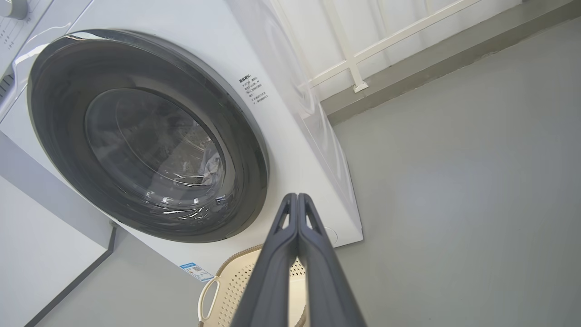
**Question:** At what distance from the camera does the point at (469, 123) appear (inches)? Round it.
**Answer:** 27 inches

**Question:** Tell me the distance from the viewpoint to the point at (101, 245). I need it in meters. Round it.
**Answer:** 1.40 meters

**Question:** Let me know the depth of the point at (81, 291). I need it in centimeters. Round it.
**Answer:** 123 centimeters

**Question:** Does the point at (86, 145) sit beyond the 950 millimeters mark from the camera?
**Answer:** No

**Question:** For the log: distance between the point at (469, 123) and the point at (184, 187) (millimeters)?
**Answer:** 874 millimeters

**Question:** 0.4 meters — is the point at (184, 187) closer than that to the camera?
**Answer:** No

